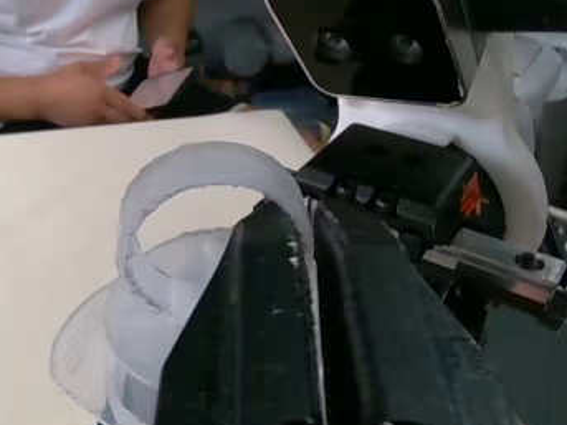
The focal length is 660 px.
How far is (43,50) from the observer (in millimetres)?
862

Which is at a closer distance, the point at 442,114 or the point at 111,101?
the point at 442,114

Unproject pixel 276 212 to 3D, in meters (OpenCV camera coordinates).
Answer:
(-0.001, 0.000, 0.088)

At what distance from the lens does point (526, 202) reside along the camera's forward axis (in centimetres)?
16.7

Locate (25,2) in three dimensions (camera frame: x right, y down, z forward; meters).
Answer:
(-0.337, -0.275, 0.813)

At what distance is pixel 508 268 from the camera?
13.7cm

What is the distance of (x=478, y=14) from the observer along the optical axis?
0.433ft

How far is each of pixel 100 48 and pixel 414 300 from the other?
0.917 metres

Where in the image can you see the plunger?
(212, 166)

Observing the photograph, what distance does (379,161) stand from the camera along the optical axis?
153 millimetres

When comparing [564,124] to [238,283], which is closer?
[238,283]

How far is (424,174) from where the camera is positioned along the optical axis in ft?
0.481

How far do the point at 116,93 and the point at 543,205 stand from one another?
732 mm

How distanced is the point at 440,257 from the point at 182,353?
8.7cm

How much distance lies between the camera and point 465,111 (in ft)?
0.525

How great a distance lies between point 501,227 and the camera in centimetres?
16.9

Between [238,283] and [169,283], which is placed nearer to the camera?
[238,283]
